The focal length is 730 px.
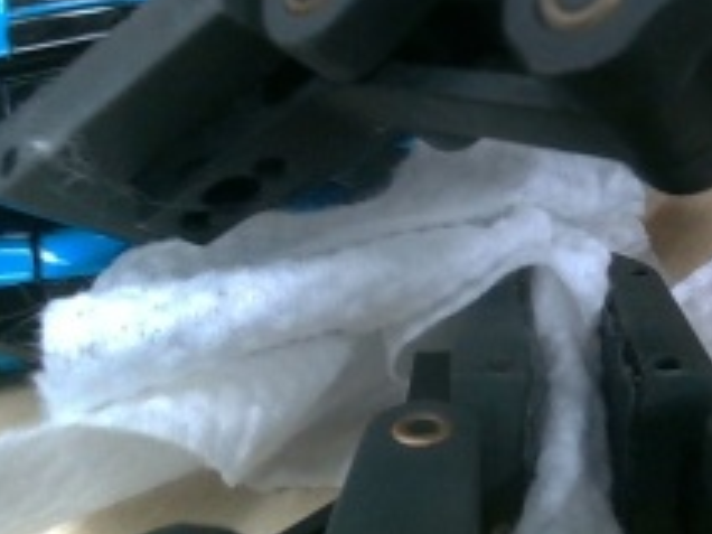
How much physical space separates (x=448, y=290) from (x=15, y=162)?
43 mm

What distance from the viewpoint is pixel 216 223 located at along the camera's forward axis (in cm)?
7.7

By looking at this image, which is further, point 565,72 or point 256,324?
point 256,324

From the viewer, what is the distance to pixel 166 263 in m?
0.08

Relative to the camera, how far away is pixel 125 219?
0.08m

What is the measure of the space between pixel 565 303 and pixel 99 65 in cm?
5.0

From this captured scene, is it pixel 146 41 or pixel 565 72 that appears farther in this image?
pixel 146 41

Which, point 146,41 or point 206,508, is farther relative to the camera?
point 206,508

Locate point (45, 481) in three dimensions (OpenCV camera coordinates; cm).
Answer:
(-2.9, 2.1, 7.5)

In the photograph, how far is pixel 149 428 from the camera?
0.07 metres

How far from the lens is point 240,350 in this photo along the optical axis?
78 millimetres

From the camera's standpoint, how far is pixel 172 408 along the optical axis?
2.91 inches

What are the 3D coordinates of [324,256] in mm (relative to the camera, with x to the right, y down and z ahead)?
(-3, -1, 79)

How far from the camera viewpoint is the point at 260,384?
7.8cm

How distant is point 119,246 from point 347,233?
3.0 cm

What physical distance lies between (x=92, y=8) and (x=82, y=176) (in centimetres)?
3.4

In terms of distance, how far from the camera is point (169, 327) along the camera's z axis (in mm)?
77

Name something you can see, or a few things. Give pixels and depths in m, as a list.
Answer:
- wet wipe (273, 320): 0.078 m
